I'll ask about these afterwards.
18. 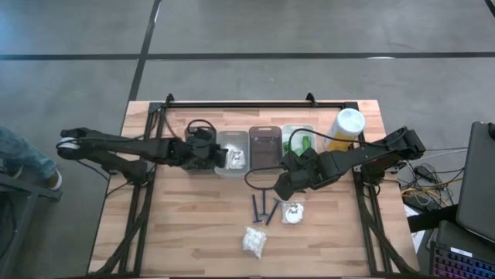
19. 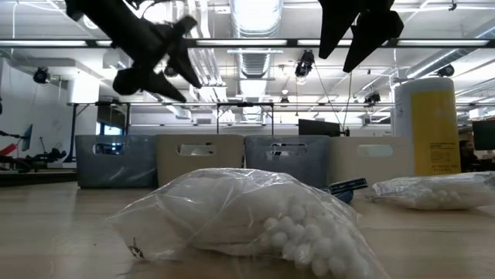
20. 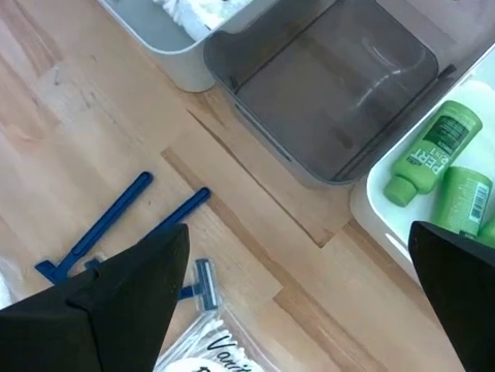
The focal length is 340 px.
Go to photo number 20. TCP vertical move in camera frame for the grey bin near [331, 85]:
up
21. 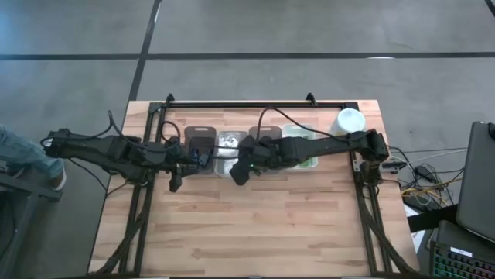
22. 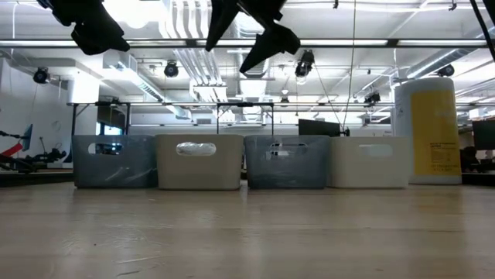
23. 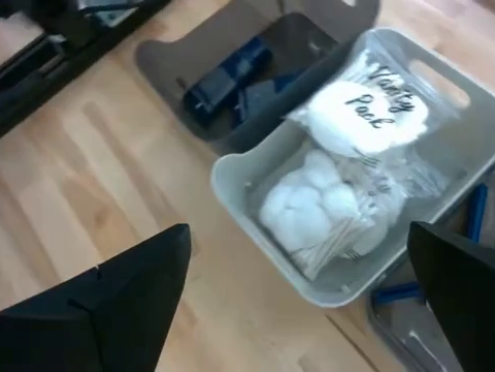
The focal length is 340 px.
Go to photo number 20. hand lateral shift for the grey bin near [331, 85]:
right by 4.0 cm
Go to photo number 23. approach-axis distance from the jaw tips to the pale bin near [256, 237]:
11.4 cm
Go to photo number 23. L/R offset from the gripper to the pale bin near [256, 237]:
left by 2.4 cm
